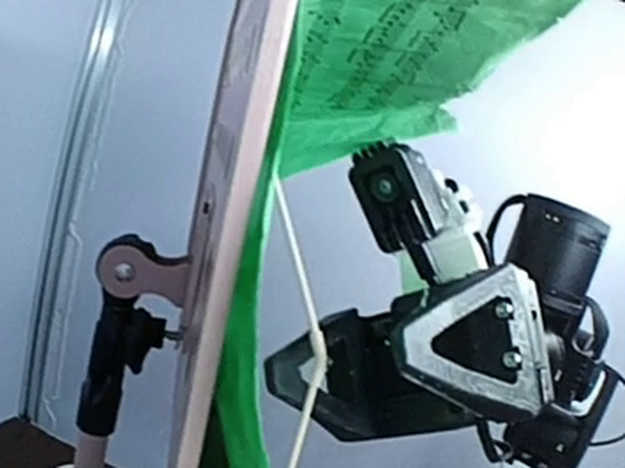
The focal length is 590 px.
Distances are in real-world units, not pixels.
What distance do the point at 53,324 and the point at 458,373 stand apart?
91.2 cm

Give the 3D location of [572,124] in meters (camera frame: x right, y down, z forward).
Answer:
(0.356, -0.154, 0.755)

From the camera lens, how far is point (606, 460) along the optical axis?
0.780 m

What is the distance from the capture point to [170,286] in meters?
0.298

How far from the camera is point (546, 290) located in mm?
323

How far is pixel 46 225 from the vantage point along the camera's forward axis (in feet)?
3.027

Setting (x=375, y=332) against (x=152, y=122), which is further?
(x=152, y=122)

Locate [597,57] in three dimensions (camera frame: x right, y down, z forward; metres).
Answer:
(0.395, -0.249, 0.740)

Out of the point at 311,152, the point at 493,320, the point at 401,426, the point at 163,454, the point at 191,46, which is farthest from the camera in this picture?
the point at 163,454

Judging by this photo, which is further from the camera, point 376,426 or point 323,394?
point 376,426

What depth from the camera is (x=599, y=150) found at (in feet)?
2.464

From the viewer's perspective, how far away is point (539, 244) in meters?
0.324

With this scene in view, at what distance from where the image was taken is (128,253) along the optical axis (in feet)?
0.972

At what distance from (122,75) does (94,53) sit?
0.196 ft

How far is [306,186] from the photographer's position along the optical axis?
0.834 metres

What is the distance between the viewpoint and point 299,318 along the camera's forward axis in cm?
86.8

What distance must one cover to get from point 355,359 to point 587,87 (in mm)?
644

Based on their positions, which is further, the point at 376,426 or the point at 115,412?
the point at 115,412

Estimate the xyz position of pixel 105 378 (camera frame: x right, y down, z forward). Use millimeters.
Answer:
(-113, 78, 303)

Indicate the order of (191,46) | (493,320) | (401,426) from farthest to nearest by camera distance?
(191,46) > (401,426) > (493,320)

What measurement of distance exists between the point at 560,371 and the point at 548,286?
69 millimetres

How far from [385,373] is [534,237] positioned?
0.391 ft

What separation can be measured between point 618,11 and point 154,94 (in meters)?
0.703
